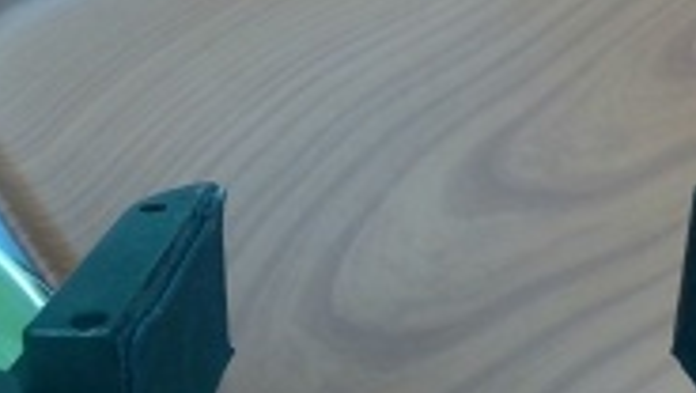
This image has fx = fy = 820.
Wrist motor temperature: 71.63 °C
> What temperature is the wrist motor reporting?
71.63 °C
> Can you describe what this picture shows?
A dark teal gripper finger at the lower left and the edge of another at the right are seen over a bare wood-grain surface, with a bit of green and blue at the far left.
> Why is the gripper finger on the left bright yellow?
It isn't bright yellow; the finger on the left is a dark teal colour.
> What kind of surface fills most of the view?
It is a flat, greyish-brown surface with a wavy wood-grain pattern.
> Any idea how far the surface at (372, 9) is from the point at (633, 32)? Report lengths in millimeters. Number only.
75
